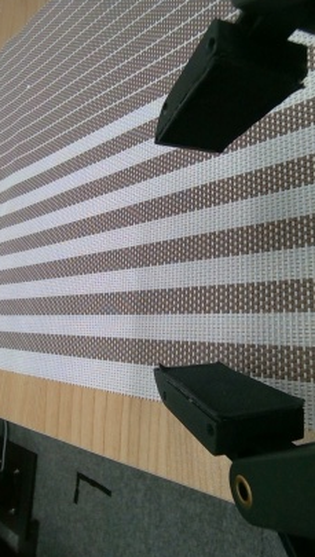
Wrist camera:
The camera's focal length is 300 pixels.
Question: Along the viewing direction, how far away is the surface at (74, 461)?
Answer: around 40.9 inches

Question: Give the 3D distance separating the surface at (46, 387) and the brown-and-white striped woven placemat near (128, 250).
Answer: around 3.7 inches

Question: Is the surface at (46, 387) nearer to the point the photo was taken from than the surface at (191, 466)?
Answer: nope

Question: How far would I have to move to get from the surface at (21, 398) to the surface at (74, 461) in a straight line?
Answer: around 41.4 inches

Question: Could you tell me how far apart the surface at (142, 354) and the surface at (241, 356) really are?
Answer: around 1.8 inches

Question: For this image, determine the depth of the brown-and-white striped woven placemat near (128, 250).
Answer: around 5.9 inches

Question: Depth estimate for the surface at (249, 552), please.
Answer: around 26.6 inches

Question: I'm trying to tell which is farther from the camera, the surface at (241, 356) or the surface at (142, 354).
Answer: the surface at (142, 354)

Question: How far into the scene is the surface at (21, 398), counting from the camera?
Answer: around 7.2 inches

